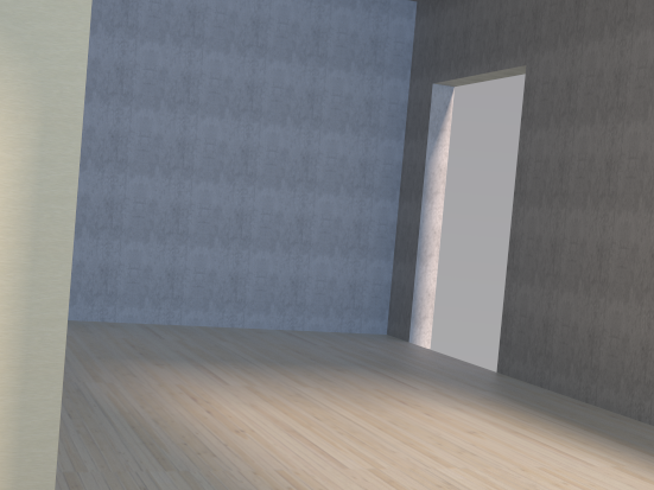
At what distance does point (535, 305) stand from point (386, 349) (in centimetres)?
150

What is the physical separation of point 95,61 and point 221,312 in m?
2.11

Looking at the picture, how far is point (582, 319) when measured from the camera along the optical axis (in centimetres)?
611

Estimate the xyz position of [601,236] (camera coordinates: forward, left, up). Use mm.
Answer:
(5994, -1579, 48)

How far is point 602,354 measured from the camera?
19.3ft

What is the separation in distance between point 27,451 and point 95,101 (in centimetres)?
548

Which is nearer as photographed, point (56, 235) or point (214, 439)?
point (56, 235)

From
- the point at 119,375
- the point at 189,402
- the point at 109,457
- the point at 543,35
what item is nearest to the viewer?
the point at 109,457

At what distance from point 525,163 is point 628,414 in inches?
76.5

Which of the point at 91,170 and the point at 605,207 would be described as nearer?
the point at 605,207

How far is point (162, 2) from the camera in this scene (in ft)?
26.3

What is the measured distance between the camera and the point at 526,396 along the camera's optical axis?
19.8ft

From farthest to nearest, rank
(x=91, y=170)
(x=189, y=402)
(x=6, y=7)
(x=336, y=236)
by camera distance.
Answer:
1. (x=336, y=236)
2. (x=91, y=170)
3. (x=189, y=402)
4. (x=6, y=7)

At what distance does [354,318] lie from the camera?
8.67 m

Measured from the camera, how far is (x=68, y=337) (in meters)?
6.96

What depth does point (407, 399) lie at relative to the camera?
5.63 metres

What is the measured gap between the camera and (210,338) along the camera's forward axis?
296 inches

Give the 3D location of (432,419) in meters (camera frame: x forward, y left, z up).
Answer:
(5.10, -0.52, -0.85)

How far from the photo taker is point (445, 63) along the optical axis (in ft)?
26.6

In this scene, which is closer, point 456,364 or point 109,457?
point 109,457

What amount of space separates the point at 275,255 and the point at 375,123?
53.6 inches

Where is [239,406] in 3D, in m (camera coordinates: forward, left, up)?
(5.03, 0.42, -0.77)

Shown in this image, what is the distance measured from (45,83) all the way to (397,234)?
20.3ft
